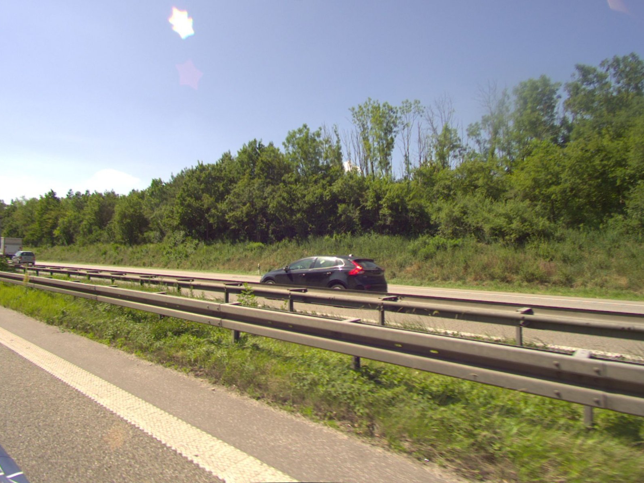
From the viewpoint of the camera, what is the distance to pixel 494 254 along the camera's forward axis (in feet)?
84.8

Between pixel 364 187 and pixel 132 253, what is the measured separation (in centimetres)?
3691

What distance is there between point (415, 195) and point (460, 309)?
28.0 m

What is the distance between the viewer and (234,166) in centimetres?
5335

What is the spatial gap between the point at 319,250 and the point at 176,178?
3948 centimetres

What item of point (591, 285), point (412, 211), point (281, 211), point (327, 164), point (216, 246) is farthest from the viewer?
point (327, 164)

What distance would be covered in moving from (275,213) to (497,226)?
20.8 metres

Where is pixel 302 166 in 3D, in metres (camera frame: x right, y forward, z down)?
(-2.54, 49.46, -9.01)

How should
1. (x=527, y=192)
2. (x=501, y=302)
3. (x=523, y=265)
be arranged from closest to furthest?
1. (x=501, y=302)
2. (x=523, y=265)
3. (x=527, y=192)

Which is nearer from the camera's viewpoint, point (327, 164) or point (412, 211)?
point (412, 211)

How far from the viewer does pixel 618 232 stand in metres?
24.5

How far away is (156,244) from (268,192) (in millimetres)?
22611

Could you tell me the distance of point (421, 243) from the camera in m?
30.7

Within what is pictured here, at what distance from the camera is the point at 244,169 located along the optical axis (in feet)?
175

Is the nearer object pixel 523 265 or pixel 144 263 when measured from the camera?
pixel 523 265

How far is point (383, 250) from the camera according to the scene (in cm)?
3189

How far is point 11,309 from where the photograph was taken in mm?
9457

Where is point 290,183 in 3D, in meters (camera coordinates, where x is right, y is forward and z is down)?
(-3.67, 45.90, -6.49)

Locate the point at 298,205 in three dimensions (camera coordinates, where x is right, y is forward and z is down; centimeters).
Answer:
(-234, 3921, -339)

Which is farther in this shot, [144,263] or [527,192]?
[144,263]

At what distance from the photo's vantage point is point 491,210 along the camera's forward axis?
2884cm

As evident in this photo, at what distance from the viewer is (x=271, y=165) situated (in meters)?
50.4

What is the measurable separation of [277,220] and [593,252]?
93.5 ft
